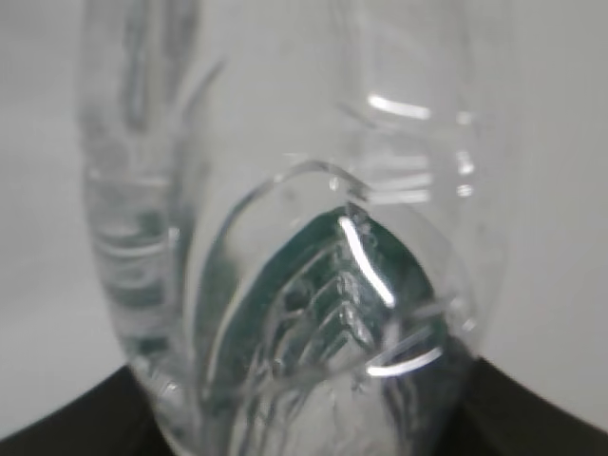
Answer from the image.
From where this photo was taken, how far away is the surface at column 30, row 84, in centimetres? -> 20.9 cm
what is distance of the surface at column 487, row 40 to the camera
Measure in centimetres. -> 38.0 cm
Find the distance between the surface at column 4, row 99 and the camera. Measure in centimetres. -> 20.0 cm
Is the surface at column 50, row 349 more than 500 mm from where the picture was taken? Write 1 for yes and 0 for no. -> 0
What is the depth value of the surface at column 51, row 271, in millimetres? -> 241 mm
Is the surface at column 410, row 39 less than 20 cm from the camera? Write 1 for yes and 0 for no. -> 0
